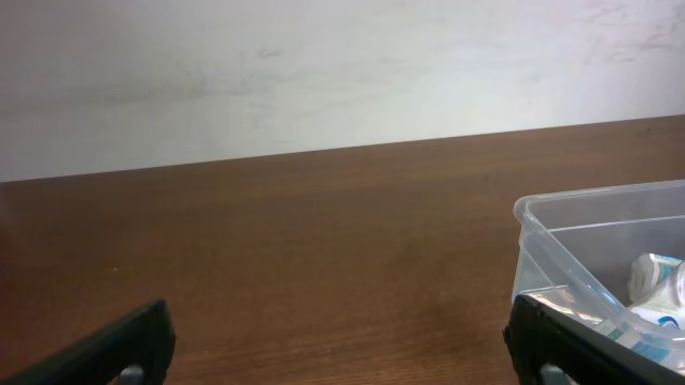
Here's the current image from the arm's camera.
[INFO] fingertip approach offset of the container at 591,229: 170 millimetres
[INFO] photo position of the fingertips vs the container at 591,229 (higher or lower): lower
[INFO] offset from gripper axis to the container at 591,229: 203 millimetres right, 79 millimetres down
